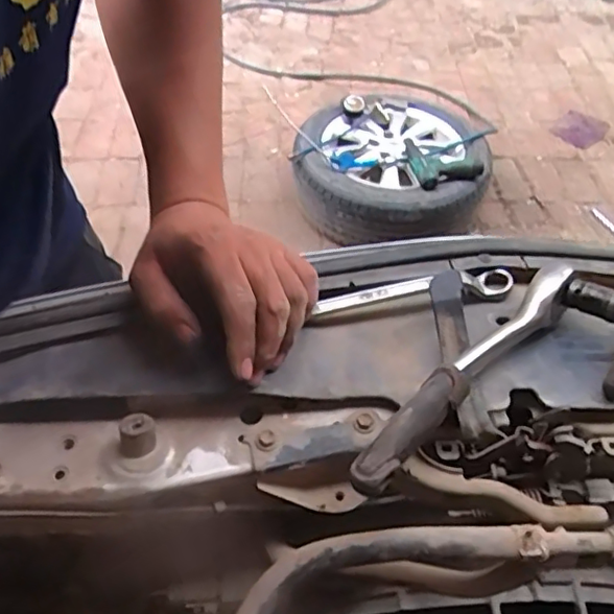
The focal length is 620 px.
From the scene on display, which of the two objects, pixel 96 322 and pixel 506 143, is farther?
pixel 506 143

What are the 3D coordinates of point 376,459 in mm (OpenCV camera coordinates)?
(40, 89, 359)

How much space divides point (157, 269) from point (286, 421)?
13.5 centimetres

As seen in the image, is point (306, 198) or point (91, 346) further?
point (306, 198)

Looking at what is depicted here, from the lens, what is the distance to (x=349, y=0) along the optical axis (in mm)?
2572

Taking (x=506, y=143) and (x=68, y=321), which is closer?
(x=68, y=321)

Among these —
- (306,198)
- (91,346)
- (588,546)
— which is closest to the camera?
(588,546)

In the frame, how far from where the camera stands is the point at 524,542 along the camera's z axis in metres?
0.366

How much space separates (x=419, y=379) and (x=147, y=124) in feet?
0.926

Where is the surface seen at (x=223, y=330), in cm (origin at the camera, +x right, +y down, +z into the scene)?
(-5.3, 1.5, 39.3)

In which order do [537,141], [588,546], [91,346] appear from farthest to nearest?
[537,141] > [91,346] > [588,546]

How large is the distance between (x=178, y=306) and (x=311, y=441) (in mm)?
126

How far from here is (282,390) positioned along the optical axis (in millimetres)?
419

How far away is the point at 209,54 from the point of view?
48.4 cm

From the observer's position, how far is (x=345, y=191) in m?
1.641

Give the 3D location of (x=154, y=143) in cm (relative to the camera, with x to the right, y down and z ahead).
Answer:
(-11.8, -12.7, 47.9)

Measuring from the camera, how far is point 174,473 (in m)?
0.397

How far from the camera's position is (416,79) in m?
2.242

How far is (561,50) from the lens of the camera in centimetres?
221.9

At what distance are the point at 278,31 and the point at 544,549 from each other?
2.408 meters

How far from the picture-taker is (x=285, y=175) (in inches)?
79.91

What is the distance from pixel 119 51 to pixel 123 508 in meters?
0.338

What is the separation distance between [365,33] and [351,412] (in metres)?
2.300
